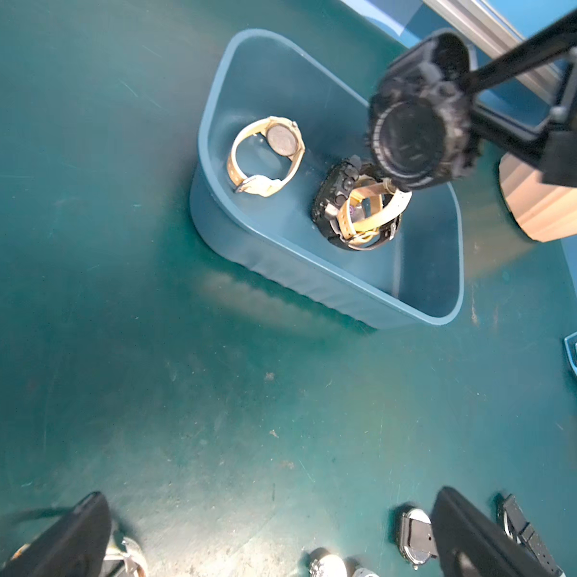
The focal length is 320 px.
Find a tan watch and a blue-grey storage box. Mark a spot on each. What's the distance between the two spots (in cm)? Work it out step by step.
Tan watch: pixel (278, 129), depth ~ 27.0 cm
Blue-grey storage box: pixel (397, 285), depth ~ 32.9 cm
Gap in the image plane ~ 17.1 cm
Depth gap = 32.9 - 27.0 = 5.9 cm
Distance = sqrt(gap in the image plane**2 + depth gap**2) = sqrt(17.1**2 + 5.9**2) = 18.1 cm
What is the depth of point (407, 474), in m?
0.285
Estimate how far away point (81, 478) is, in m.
0.175
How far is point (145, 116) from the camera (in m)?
0.243
